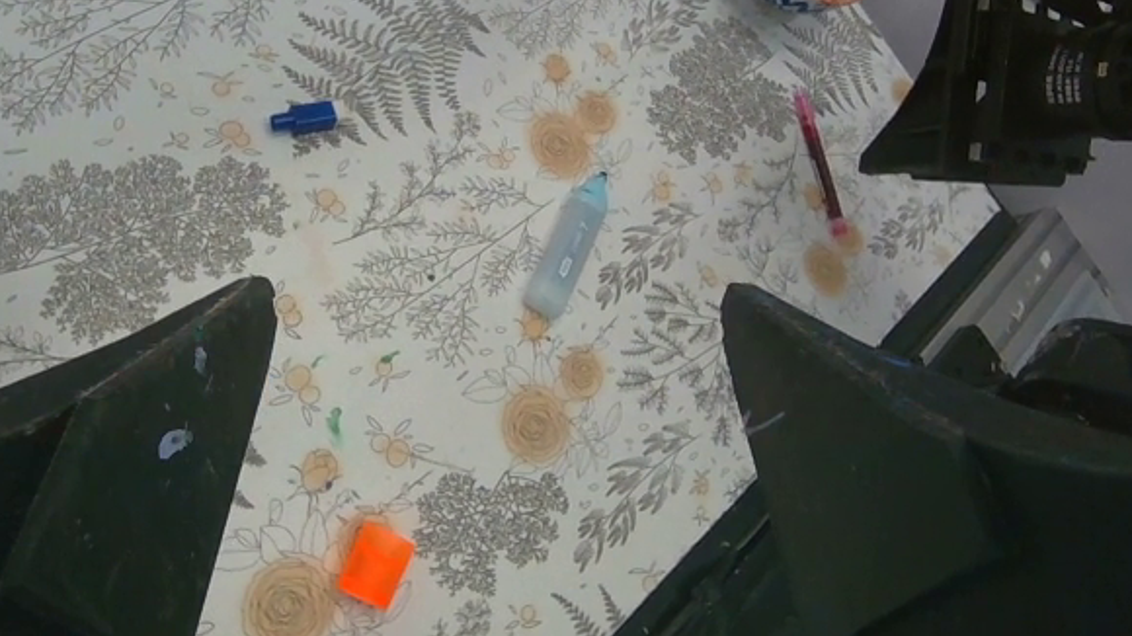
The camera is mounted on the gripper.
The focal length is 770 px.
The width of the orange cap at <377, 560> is 2.5 centimeters.
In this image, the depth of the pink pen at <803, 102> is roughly 59.3 centimeters.
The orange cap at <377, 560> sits 34.2 centimeters from the camera.
